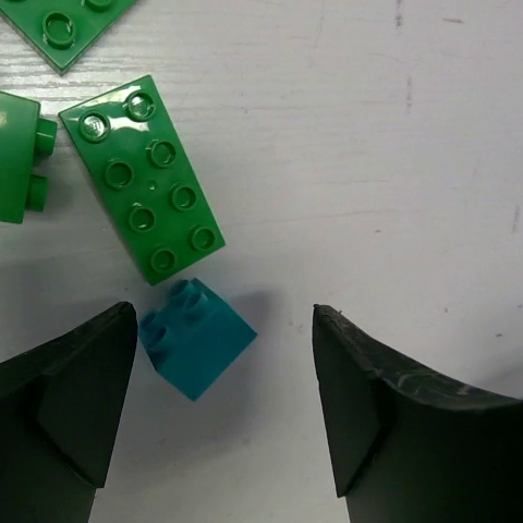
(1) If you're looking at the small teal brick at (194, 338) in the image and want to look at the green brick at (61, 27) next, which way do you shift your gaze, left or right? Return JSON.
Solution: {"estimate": "left"}
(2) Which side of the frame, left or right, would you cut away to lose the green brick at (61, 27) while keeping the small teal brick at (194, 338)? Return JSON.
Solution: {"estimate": "left"}
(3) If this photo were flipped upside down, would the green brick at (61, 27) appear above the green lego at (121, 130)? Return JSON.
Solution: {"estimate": "no"}
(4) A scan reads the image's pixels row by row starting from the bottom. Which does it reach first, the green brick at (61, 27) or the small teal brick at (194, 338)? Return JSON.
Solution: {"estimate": "the small teal brick"}
